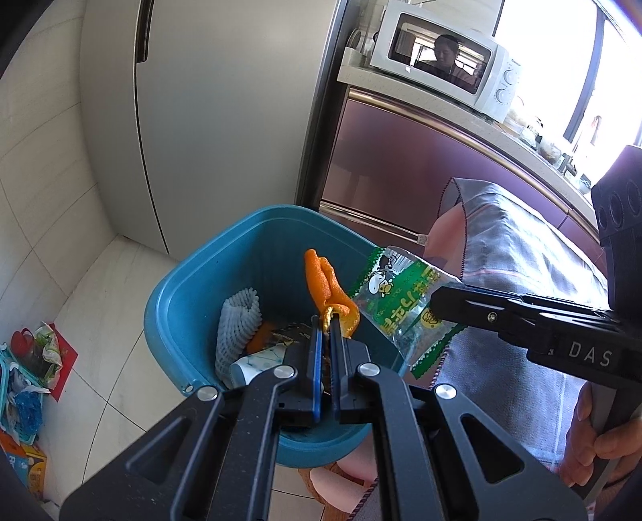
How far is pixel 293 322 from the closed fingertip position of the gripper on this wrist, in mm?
220

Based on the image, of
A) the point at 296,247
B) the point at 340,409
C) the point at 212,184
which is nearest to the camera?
the point at 340,409

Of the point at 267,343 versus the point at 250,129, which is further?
the point at 250,129

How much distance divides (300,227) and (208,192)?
484mm

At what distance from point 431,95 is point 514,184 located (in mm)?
310

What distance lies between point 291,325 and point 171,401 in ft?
2.17

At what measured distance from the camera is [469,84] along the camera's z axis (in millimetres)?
476

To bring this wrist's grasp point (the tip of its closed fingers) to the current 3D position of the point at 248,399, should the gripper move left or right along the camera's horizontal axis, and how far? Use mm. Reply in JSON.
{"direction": "left", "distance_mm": 23}

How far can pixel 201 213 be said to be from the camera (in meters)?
0.67

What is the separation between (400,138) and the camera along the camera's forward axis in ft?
1.62

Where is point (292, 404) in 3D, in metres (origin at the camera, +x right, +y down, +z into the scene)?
(-0.010, 0.046, 0.068)

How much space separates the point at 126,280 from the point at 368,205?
40.59 inches

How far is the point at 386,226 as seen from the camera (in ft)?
2.21

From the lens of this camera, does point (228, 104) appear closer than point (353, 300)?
No

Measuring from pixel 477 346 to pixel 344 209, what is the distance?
56.7 cm

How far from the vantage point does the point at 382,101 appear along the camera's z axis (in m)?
0.45

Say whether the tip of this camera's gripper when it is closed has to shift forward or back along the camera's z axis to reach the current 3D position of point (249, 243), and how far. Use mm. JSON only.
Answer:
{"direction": "forward", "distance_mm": 111}

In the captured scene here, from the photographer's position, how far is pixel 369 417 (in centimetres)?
6.7

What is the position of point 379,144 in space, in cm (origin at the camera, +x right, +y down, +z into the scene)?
(13.0, -26.7, 51.9)

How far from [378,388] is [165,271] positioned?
3.532 ft

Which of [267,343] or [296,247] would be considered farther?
[267,343]

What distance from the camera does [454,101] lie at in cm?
53.2

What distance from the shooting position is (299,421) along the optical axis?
6.7 cm

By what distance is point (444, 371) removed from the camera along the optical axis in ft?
0.48

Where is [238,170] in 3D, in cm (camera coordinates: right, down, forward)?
(-20.6, -21.3, 54.3)

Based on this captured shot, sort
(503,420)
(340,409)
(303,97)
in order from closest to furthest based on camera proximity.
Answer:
(340,409), (503,420), (303,97)

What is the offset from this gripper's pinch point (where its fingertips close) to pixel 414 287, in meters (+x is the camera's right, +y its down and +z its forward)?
(0.053, -0.019, 0.005)
